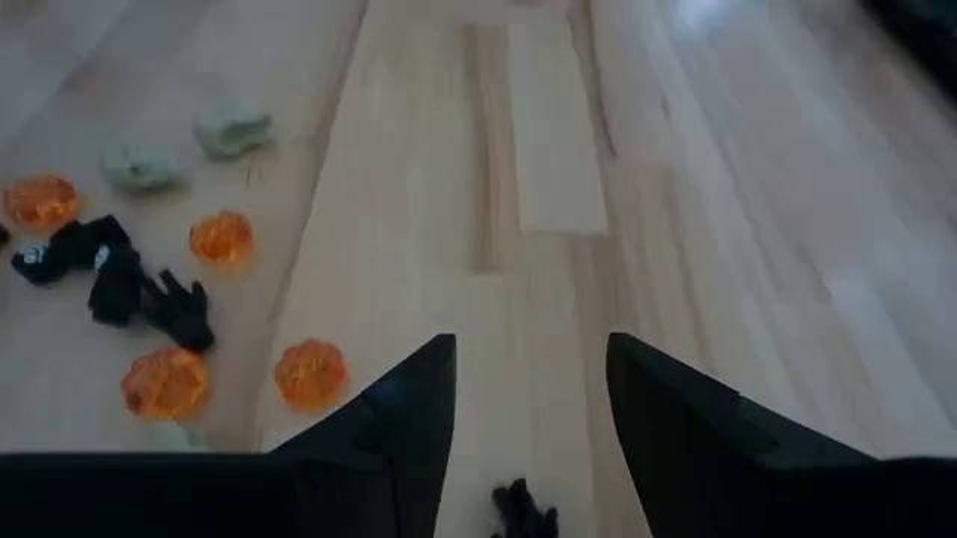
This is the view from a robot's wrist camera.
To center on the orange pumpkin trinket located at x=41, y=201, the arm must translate left.
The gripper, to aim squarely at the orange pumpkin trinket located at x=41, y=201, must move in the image up.
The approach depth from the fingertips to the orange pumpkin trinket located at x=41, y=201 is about nine centimetres.
